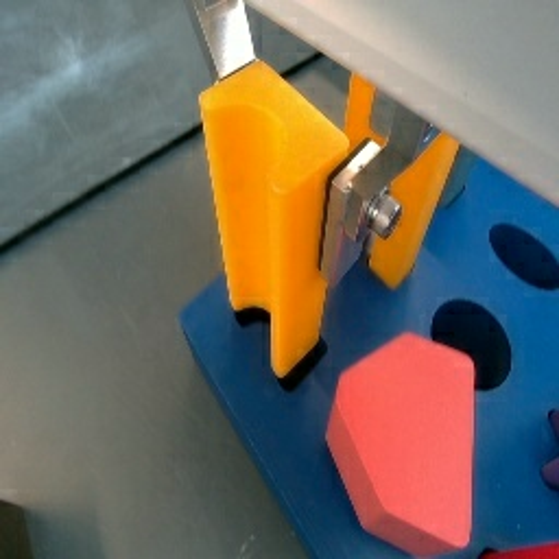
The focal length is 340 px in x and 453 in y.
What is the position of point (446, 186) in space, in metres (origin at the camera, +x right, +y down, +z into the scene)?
(0.113, -0.045, 0.220)

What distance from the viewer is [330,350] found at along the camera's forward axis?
0.627 feet

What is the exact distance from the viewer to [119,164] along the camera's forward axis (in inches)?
12.53

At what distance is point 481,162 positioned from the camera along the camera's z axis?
0.251 meters

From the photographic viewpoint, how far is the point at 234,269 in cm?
17.5

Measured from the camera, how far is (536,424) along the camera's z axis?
170 millimetres

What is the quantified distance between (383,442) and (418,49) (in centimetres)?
9.5

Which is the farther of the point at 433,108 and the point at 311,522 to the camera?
the point at 311,522

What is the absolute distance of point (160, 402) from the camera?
23.3 cm

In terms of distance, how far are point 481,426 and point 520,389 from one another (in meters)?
0.029

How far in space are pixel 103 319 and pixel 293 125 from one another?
0.212 meters

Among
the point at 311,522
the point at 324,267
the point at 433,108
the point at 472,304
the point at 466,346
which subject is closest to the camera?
the point at 433,108

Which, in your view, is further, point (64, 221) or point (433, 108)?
point (64, 221)

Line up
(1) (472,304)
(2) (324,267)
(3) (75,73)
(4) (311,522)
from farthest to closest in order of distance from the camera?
(3) (75,73)
(1) (472,304)
(4) (311,522)
(2) (324,267)

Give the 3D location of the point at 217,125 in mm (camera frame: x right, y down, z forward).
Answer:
(-21, -43, 127)

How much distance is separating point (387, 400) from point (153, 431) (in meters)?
0.162

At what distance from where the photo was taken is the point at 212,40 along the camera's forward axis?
12.1cm

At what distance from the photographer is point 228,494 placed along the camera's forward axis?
207 millimetres

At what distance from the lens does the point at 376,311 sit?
7.90 inches

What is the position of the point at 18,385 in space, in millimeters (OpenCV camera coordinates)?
(-182, 57, 241)

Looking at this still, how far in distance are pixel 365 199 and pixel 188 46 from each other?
1.005 feet

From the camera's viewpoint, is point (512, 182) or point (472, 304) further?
point (512, 182)

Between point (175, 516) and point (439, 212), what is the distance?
0.224 m
